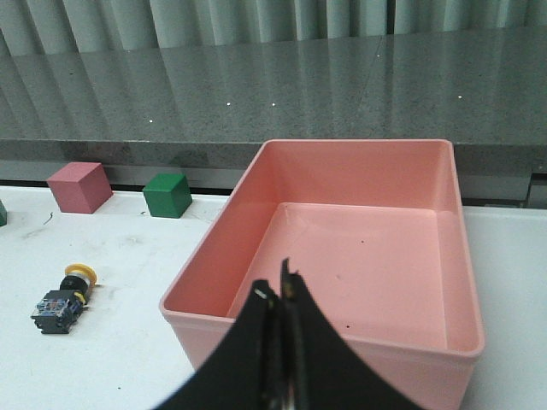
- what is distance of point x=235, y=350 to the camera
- About 7.9 cm
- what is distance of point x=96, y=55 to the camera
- About 118.1 cm
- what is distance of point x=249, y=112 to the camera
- About 70.0 cm
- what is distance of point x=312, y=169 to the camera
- About 58.2 cm
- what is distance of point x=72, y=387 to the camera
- About 41.0 cm
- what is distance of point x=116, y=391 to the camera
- About 40.1 cm
